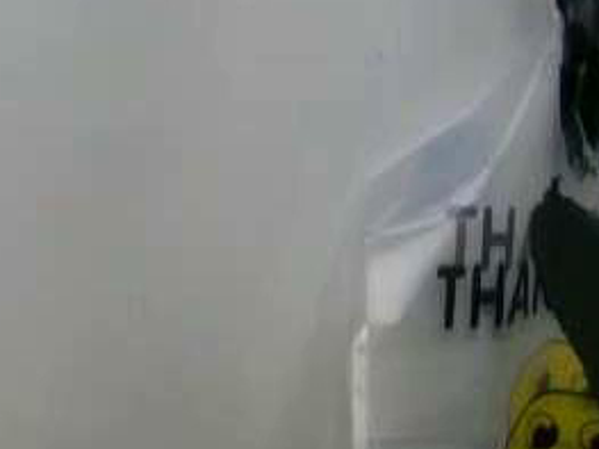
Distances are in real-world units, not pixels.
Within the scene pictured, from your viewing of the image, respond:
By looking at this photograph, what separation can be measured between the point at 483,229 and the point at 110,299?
0.751ft

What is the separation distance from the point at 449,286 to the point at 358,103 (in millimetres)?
100

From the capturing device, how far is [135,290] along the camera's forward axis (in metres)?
0.46

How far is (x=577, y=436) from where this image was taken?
1.682 ft

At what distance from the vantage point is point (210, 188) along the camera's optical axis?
0.46 m

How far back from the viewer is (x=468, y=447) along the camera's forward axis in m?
0.48

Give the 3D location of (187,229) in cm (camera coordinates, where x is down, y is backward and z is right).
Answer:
(0.2, -46.4, -7.1)

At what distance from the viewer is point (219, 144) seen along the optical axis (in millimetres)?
462

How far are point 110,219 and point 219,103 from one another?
0.287ft

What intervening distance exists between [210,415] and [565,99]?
265 mm

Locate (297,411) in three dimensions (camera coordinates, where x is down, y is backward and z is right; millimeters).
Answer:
(92, -495, -3)

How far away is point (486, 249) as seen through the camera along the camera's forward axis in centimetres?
46.2

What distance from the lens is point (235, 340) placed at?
48.0cm

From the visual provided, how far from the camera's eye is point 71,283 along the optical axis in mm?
453

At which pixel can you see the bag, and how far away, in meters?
[547, 436], 0.513 meters
